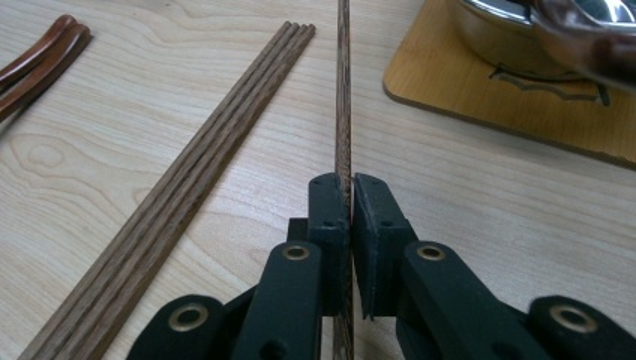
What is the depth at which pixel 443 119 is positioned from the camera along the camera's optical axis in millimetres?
147

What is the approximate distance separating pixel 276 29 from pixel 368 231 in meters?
0.158

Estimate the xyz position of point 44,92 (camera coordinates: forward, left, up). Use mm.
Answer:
(199, 168, 54)

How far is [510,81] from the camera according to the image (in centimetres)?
14.6

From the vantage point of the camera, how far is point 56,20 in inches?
9.30

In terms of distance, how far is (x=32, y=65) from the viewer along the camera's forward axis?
0.208 m

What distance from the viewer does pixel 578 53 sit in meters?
0.094

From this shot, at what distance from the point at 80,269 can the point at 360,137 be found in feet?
0.444

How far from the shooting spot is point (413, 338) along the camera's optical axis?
2.69 inches

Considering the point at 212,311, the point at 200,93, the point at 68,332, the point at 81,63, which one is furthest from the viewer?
the point at 81,63

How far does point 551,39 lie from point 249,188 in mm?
121

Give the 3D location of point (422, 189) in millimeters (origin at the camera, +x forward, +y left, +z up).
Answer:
(133, -43, -4)

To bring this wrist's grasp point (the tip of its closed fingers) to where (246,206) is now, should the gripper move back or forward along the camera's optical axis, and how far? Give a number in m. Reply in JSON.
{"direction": "forward", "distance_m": 0.029}

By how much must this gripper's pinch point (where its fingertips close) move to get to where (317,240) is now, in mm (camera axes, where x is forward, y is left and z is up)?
(-36, 9, -8)

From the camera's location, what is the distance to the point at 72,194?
159 mm

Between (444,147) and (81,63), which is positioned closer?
(444,147)

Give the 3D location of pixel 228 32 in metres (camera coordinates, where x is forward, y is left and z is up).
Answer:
(0.200, 0.054, 0.091)

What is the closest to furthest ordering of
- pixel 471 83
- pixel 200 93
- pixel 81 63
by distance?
1. pixel 471 83
2. pixel 200 93
3. pixel 81 63

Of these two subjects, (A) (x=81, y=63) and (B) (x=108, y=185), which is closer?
(B) (x=108, y=185)

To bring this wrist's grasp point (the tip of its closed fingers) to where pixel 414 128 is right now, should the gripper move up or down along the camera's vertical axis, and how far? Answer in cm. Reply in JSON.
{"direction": "up", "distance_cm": 3.0}

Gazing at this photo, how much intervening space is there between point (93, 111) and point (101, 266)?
3.86 inches

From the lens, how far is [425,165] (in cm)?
13.7

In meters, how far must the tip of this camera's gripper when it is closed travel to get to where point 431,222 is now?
0.039

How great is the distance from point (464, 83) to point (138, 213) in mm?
159

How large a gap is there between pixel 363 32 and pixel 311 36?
0.030m

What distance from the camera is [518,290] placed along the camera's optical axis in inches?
4.35
